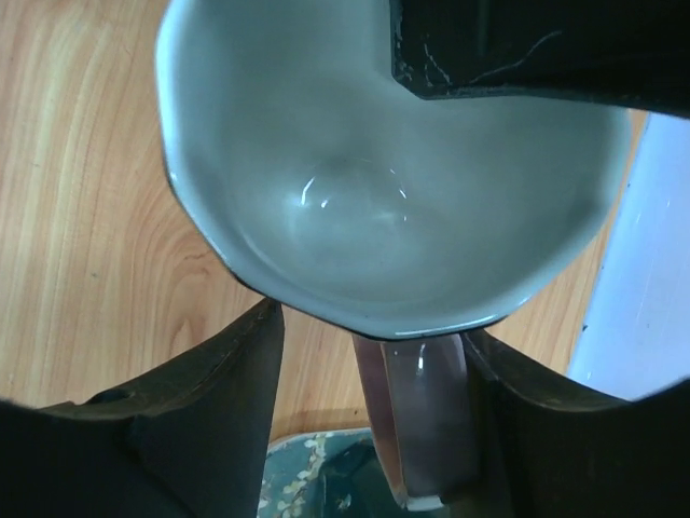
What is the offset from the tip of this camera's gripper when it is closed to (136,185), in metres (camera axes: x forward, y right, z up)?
(0.065, -0.094, 0.051)

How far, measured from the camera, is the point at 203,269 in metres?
0.239

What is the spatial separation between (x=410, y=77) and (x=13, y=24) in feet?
0.546

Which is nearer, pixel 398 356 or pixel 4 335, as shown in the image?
pixel 398 356

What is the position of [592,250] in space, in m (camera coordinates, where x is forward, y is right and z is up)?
(0.397, 0.216, 0.007)

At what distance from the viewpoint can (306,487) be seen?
29.9 cm

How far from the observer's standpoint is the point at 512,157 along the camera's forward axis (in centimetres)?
10.2

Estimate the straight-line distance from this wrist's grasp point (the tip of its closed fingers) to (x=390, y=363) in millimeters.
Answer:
57

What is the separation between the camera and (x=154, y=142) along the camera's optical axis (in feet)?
0.703

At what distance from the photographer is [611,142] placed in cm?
7.8

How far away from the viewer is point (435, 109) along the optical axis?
119 mm

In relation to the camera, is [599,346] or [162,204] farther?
[599,346]

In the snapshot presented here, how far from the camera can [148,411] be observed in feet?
0.214

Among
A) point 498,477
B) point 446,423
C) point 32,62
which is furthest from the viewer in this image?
point 32,62

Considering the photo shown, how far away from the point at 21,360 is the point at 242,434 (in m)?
0.164

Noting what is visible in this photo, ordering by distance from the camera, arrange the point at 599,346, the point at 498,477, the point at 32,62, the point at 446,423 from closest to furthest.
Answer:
1. the point at 498,477
2. the point at 446,423
3. the point at 32,62
4. the point at 599,346

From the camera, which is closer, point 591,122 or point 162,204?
point 591,122

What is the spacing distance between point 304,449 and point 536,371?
0.762 feet

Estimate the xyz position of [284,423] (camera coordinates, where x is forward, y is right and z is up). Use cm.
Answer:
(28.4, -3.7, -10.0)

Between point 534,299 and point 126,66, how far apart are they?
32.6 centimetres

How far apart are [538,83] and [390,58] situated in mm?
45

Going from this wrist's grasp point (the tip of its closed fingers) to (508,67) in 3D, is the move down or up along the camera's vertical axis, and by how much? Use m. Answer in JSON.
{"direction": "up", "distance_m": 0.053}

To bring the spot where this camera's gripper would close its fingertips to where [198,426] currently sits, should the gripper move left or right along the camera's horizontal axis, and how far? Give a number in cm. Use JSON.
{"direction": "left", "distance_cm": 2.0}

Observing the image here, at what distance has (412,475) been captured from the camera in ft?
0.310

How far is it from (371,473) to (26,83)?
0.260 m

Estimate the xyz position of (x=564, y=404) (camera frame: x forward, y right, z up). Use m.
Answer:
(0.067, 0.032, -0.021)

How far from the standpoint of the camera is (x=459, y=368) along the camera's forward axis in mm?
96
